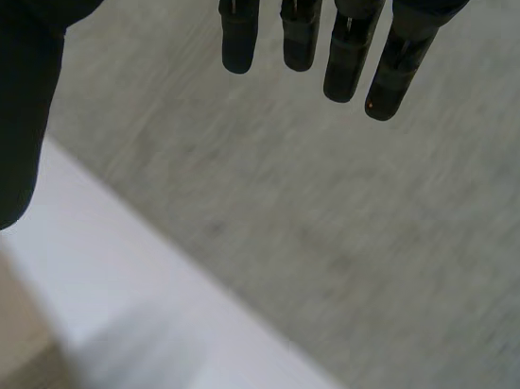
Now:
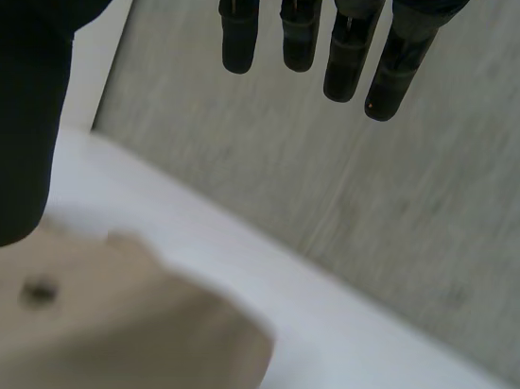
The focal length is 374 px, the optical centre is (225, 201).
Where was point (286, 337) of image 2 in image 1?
[45, 243]
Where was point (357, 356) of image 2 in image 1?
[112, 265]
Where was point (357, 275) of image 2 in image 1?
[145, 203]
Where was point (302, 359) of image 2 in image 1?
[52, 261]
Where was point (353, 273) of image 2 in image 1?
[141, 201]
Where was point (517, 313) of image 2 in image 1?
[253, 245]
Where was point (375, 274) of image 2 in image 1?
[159, 204]
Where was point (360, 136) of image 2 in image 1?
[167, 78]
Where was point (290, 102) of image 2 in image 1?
[111, 30]
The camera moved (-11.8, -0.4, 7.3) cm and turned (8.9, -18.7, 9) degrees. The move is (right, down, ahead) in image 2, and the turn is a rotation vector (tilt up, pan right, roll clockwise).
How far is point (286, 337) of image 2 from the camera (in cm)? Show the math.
In image 1: (45, 243)
Lens distortion: small
With the camera's turn undone = (45, 243) rotated by (-8.9, 18.7, -9) degrees = (188, 314)
Parallax in x = 188 - 286 = -98 px
Pixels from centre = 188 - 225 = -37 px
Depth = (focal length * move right - pixels from centre * move ahead) / parallax = (374 * (-11.8) - (-37) * 7.3) / (-98) = (-4413.2 - (-270.1)) / (-98) = -4143.1 / (-98) = 42.3 cm
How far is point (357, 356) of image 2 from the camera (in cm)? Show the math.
In image 1: (112, 265)
Lens distortion: small
With the camera's turn undone = (112, 265) rotated by (-8.9, 18.7, -9) degrees = (251, 331)
Parallax in x = 251 - 357 = -106 px
Pixels from centre = 251 - 225 = 26 px
Depth = (focal length * move right - pixels from centre * move ahead) / parallax = (374 * (-11.8) - 26 * 7.3) / (-106) = (-4413.2 - 189.8) / (-106) = -4603 / (-106) = 43.4 cm
